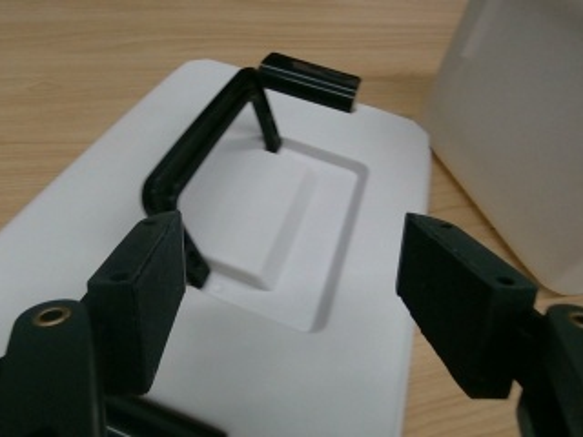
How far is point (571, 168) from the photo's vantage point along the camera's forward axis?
0.194 meters

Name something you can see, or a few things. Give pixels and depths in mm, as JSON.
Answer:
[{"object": "table", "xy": [6, 82], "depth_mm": 261}, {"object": "lid", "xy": [95, 226], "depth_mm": 167}]

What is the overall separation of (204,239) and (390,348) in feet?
0.290

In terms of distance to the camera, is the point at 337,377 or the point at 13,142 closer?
the point at 337,377

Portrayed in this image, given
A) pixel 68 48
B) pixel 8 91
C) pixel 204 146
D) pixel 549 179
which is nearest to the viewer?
pixel 204 146

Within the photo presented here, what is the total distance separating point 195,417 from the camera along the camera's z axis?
126mm

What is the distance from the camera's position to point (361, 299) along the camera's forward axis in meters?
0.168

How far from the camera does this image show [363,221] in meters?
0.197

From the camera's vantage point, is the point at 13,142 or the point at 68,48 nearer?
the point at 13,142

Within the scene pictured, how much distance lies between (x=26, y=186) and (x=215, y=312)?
14.1 centimetres

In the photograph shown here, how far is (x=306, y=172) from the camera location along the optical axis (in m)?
0.214

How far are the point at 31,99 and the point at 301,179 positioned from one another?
198 millimetres

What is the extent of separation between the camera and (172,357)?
13.7 cm

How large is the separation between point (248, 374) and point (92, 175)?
4.82 inches

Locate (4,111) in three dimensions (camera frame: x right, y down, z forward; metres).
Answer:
(-0.188, -0.070, 0.241)

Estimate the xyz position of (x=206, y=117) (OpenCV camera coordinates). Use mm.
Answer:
(-36, -43, 166)

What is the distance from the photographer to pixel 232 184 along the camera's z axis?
198mm

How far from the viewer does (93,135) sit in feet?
0.795
